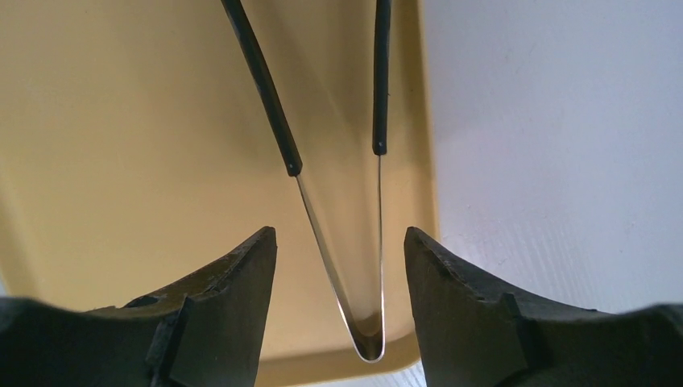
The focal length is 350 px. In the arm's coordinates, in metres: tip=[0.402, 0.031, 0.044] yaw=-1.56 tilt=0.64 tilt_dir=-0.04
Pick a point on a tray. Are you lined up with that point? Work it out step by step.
Tray: at (146, 181)
Going straight down, the gripper lands at: (338, 209)
Offset right in the image ≈ -0.098 m
Offset up in the image ≈ 0.015 m
Image right, in the arm's axes = (cos(yaw), sin(yaw)) = (cos(-1.56), sin(-1.56)) = (0.011, -1.000)
Image up, in the arm's axes = (-sin(yaw), cos(yaw)) = (1.000, 0.011)
Move = offset right * image right + offset up * image up = -0.098 * (0.011, -1.000) + 0.015 * (1.000, 0.011) = (0.014, 0.098) m
New position = tip + move = (0.402, 0.031) + (0.014, 0.098) = (0.416, 0.129) m
Length of the move = sqrt(0.014^2 + 0.098^2) = 0.099 m
Lined up (within 0.02 m)? 0.099 >= 0.02, so no
